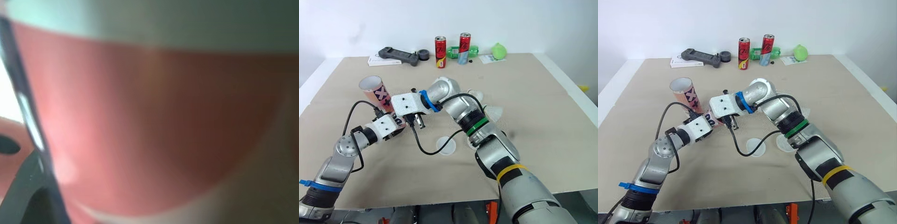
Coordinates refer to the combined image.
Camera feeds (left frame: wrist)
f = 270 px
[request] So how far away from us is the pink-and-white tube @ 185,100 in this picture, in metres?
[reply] 0.051
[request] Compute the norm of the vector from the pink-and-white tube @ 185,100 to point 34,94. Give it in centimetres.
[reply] 3.5
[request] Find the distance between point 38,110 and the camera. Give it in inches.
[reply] 2.4
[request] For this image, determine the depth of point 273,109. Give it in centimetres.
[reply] 5.4
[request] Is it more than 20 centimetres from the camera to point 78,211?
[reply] No.
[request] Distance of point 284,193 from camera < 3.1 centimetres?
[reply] No.
